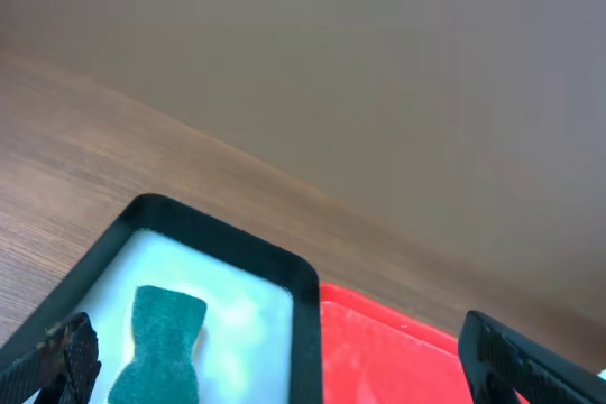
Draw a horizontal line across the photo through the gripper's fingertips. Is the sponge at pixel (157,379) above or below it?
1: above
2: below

2

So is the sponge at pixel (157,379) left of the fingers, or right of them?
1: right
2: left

2

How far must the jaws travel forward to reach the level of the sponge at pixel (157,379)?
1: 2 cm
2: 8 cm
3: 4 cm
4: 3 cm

2

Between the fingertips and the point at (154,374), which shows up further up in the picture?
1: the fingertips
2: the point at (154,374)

1

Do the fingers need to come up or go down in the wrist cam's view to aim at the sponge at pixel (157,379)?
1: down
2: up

1

